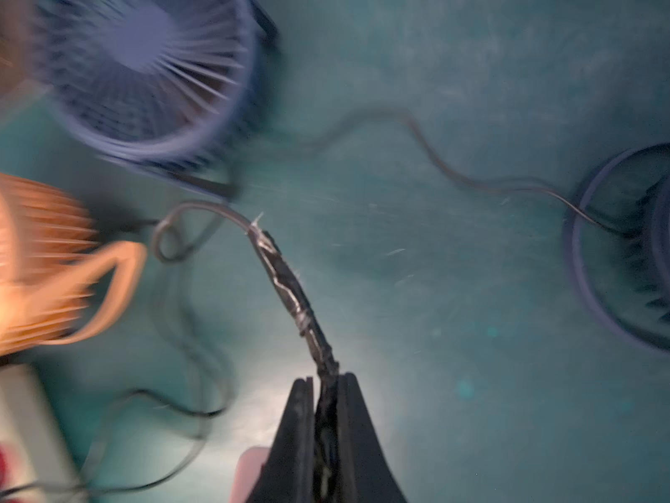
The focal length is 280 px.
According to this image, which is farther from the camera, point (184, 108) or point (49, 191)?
point (49, 191)

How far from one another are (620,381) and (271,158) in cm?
31.0

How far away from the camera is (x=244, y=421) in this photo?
9.40 inches

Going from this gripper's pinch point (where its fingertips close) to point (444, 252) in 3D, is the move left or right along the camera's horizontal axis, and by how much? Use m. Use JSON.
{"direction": "right", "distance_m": 0.089}

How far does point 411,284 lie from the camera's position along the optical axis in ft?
0.767

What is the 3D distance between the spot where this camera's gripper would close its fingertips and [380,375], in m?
0.150

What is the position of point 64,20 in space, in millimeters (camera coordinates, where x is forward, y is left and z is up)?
(148, 160, 127)

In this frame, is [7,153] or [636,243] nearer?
[636,243]

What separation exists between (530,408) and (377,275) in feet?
0.474

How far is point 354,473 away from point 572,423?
24.4cm

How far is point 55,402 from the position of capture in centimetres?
24.8

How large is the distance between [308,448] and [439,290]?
0.617 feet

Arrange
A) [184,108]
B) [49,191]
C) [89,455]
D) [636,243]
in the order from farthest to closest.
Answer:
[89,455] → [636,243] → [49,191] → [184,108]

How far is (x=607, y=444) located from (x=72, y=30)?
44.0 cm

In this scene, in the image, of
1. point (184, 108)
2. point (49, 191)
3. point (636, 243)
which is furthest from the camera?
point (636, 243)

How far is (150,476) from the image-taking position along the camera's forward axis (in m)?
0.241

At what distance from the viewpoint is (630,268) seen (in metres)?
0.225

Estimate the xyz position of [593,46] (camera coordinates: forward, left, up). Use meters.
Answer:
(0.231, -0.202, 0.151)

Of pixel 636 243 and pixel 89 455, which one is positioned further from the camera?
pixel 89 455

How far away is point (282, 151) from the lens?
241mm

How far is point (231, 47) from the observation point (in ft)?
0.528

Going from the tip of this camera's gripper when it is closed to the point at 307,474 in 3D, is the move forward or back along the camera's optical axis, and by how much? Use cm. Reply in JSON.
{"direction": "back", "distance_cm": 3.6}

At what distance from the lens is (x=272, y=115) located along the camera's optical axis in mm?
241

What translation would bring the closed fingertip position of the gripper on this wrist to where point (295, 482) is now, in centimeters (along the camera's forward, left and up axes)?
(-3.7, 0.6, 0.3)

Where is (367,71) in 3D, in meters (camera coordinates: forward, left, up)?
(0.238, -0.027, 0.144)

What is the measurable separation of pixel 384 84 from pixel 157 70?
0.172 meters

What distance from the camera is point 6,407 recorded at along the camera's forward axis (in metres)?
0.221
